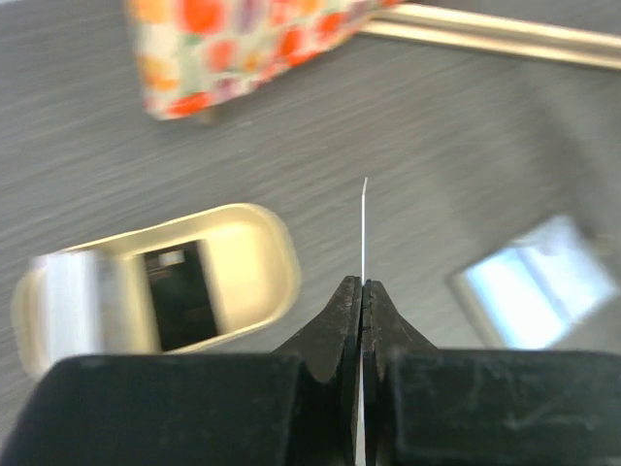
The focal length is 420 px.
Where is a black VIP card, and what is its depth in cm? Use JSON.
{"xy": [185, 315], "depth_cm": 34.5}
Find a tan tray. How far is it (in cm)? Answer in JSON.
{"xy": [250, 262], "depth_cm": 36.9}
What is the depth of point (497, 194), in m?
0.443
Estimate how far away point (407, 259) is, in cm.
40.1
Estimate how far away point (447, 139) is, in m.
0.452
